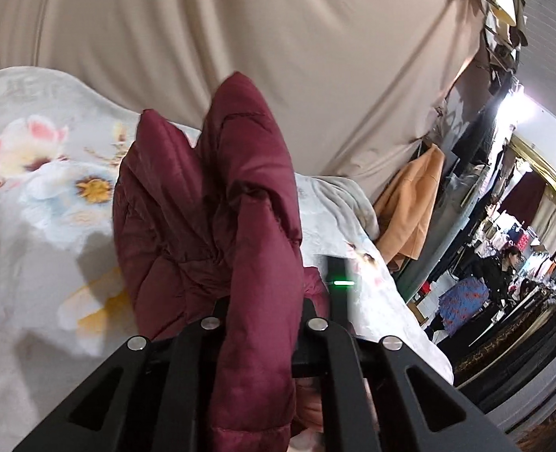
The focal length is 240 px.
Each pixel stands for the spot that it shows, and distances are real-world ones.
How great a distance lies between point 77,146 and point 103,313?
33.4cm

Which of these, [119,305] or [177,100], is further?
[177,100]

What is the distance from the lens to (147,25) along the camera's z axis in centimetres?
30.5

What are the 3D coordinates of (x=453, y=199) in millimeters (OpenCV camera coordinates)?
(778, -106, 858)

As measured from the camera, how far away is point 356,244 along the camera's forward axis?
76.5cm

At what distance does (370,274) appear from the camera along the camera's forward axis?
70.4 centimetres

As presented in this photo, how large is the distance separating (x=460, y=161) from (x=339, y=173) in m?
0.559

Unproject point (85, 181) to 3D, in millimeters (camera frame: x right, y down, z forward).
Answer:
(-320, -72, 305)

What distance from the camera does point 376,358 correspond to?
0.070 m

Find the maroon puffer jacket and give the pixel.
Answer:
(202, 209)

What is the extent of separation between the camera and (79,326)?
0.604 feet

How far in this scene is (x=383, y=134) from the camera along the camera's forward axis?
0.773m

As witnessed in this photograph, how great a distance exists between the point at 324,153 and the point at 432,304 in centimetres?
325.8

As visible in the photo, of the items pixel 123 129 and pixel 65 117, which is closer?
pixel 65 117

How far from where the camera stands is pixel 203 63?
0.430 m

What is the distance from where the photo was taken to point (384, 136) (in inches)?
30.77

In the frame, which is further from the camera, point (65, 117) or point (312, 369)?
point (65, 117)

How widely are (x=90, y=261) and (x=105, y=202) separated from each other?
11.7 centimetres
